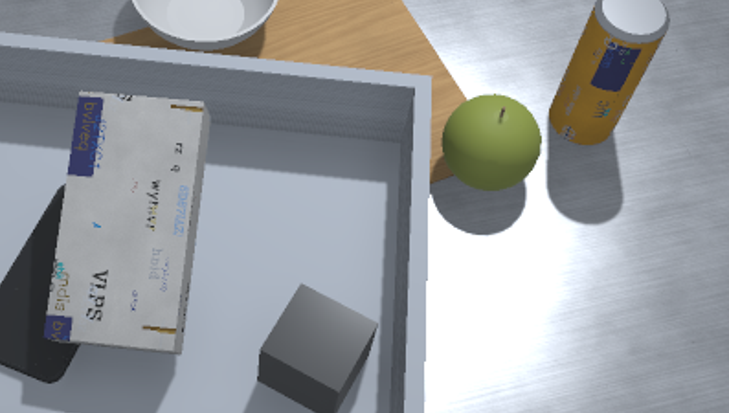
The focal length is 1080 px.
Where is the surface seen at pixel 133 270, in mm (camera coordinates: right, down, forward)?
(-152, 42, 699)

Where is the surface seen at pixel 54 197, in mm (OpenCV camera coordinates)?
(-231, -7, 786)

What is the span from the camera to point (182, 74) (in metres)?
0.795

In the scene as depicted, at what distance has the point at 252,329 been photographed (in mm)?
758

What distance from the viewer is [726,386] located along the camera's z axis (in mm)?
785

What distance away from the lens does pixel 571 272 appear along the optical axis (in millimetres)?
819

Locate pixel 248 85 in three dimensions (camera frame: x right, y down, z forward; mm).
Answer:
(-87, -91, 803)

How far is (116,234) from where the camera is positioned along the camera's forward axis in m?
0.703

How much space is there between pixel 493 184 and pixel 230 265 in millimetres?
203

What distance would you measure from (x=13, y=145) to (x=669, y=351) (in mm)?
511

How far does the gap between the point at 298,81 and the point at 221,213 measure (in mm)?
115

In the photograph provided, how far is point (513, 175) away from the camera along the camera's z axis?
2.645 feet

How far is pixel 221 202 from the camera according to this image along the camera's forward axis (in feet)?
2.656

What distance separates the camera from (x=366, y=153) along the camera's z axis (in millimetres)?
849

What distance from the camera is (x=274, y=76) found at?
0.792 m
